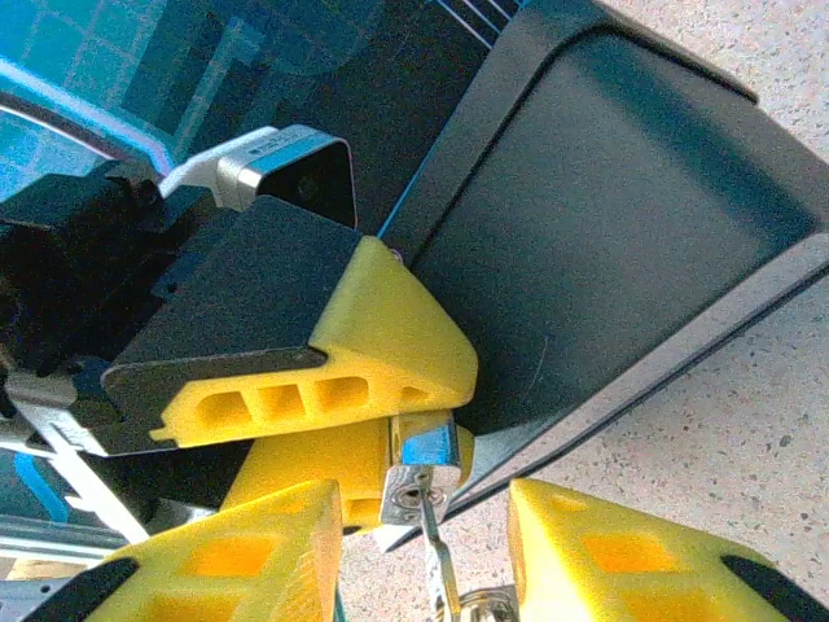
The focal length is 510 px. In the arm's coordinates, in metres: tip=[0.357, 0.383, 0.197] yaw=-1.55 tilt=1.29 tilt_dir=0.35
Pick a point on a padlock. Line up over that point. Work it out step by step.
Padlock: pixel (422, 456)
Where the gripper would land: (796, 613)
Gap right in the image ≈ -0.006 m
Gap up in the image ≈ 0.012 m
Image right, in the arm's axes = (cos(yaw), sin(yaw)) = (cos(-1.55), sin(-1.55)) = (0.021, -1.000)
Image up, in the arm's axes = (-sin(yaw), cos(yaw)) = (1.000, 0.021)
Move = gap right · image right + gap up · image up = -0.006 · (0.021, -1.000) + 0.012 · (1.000, 0.021) = (0.012, 0.006) m
Target = tip + move = (0.357, 0.383) + (0.012, 0.006) = (0.369, 0.389) m
Distance to move = √(0.012² + 0.006²) = 0.013 m
Already lined up (within 0.02 m)? 0.013 < 0.02, so yes
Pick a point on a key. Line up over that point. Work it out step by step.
Key: pixel (438, 557)
Where the gripper would land: (796, 613)
Gap right in the image ≈ -0.012 m
Gap up in the image ≈ -0.005 m (measured parallel to the ground, though from here the point appears above the landing spot)
Image right, in the arm's axes = (cos(yaw), sin(yaw)) = (cos(-1.55), sin(-1.55)) = (0.021, -1.000)
Image up, in the arm's axes = (-sin(yaw), cos(yaw)) = (1.000, 0.021)
Move = gap right · image right + gap up · image up = -0.012 · (0.021, -1.000) + (-0.005) · (1.000, 0.021) = (-0.005, 0.012) m
Target = tip + move = (0.357, 0.383) + (-0.005, 0.012) = (0.352, 0.395) m
Distance to move = √((-0.005)² + 0.012²) = 0.013 m
Already lined up (within 0.02 m)? 0.013 < 0.02, so yes
